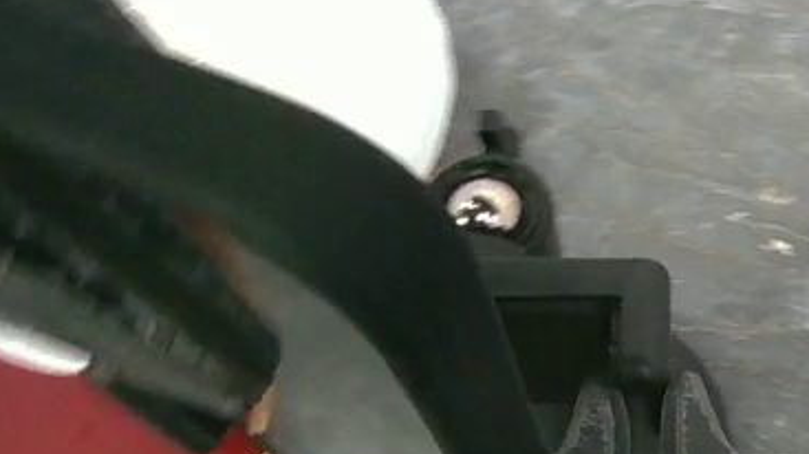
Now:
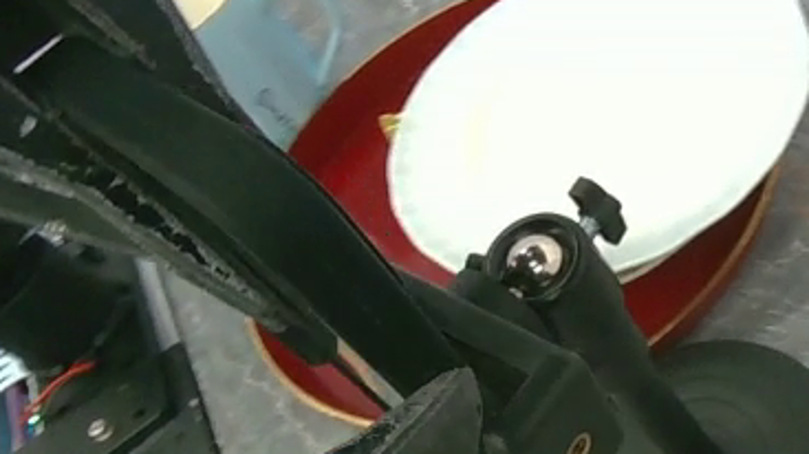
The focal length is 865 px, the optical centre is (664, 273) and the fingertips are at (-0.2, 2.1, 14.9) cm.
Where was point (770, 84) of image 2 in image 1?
[406, 75]
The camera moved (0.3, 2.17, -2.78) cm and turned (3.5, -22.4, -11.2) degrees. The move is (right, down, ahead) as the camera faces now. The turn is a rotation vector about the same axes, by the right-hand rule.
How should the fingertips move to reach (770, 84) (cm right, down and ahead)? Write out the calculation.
Same point in image 1: (406, 75)
Lens distortion: small
Corrected for the turn = (406, 75) rotated by (-3.5, 22.4, 11.2) degrees = (787, 123)
Parallax in y = 123 - 84 = 39 px
Pixels from centre = 123 - 273 = -150 px
Depth = (focal length * move down - pixels from centre * move ahead) / parallax = (865 * 2.17 - (-150) * (-2.78)) / 39 = (1877.05 - 417) / 39 = 1460.05 / 39 = 37.4 cm
Right of the camera = (x - centre x) * depth / focal length = (770 - 664) * 37.4 / 865 = 4.6 cm
Down from the camera = (y - centre y) * depth / focal length = (84 - 273) * 37.4 / 865 = -8.2 cm
From the fingertips = (right, down, depth) - fingertips = (4.6, -8.2, 37.4) - (-0.2, 2.1, 14.9) = (4.8, -10.3, 22.5) cm
Between the fingers? no
